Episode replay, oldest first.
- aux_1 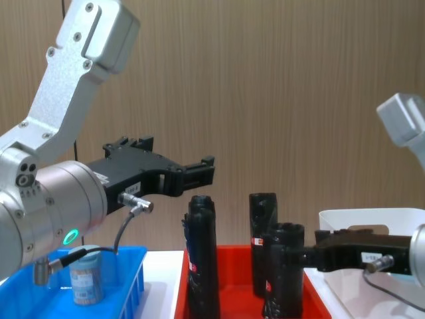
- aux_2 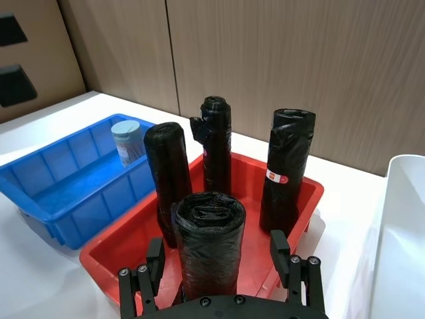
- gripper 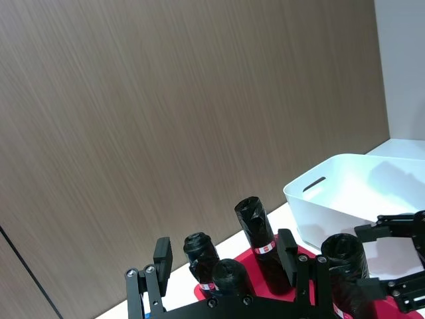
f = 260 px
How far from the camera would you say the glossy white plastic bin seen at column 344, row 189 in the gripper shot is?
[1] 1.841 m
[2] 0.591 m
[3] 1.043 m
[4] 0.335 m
2

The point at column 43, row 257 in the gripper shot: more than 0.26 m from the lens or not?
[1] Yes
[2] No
1

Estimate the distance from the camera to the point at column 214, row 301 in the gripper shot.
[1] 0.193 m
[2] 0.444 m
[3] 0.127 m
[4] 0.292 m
3

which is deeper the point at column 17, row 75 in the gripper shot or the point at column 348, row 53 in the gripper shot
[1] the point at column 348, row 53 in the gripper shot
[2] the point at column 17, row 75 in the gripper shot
1

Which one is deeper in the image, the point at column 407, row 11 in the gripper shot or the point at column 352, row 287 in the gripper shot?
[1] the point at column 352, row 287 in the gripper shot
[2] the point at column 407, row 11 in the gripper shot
2

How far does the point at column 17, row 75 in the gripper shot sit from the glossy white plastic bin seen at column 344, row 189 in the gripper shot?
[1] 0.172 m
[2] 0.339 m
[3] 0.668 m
3

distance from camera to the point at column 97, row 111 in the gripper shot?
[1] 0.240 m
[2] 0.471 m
2

